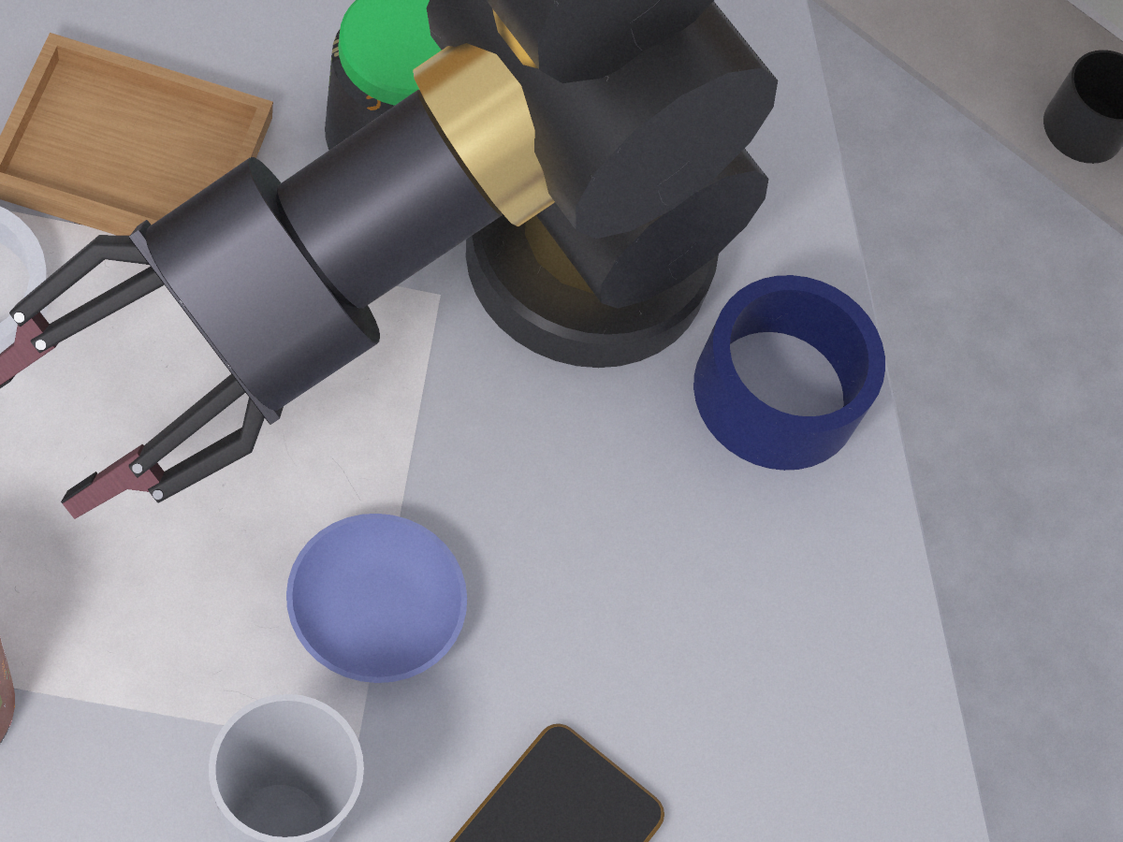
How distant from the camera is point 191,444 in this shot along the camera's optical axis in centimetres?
103.8

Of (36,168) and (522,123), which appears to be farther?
(36,168)

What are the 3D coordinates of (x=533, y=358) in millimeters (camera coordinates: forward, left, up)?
(1093, 15, 34)

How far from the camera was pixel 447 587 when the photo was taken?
1010 mm

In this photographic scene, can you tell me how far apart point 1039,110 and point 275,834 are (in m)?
1.48

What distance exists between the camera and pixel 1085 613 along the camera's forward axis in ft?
6.32

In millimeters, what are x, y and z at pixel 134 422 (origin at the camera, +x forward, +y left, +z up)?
(1038, 221, -1)

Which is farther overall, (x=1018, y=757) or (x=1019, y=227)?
(x=1019, y=227)

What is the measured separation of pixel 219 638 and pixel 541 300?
9.68 inches

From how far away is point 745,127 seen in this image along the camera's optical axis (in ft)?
2.83

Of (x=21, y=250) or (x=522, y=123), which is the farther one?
(x=21, y=250)

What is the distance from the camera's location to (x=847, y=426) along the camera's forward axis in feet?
3.46

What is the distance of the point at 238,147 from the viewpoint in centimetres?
111.7

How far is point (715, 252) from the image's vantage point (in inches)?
41.63

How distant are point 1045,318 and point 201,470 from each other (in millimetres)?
1352

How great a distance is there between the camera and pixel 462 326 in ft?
3.59

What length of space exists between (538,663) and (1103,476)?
3.697 ft
